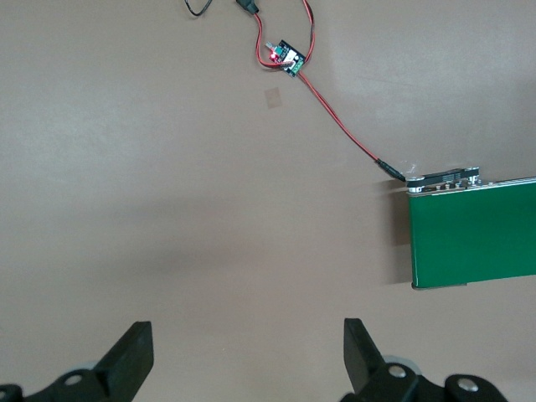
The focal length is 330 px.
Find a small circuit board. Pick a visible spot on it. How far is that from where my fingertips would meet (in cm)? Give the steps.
Where the fingertips would meet: pixel (250, 327), depth ≈ 16.4 cm
Small circuit board: pixel (283, 54), depth ≈ 50.3 cm
Ahead = object depth - fingertip depth = 50.3 - 16.4 = 33.9 cm
Right of the fingertips ≈ 3.0 cm
Down from the fingertips ≈ -29.7 cm
Straight-line distance = √(ahead² + right² + down²) = √(33.9² + 3.0² + (-29.7)²) = 45.2 cm
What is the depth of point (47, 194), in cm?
56.8
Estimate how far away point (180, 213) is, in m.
0.569
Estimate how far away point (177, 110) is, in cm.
53.4
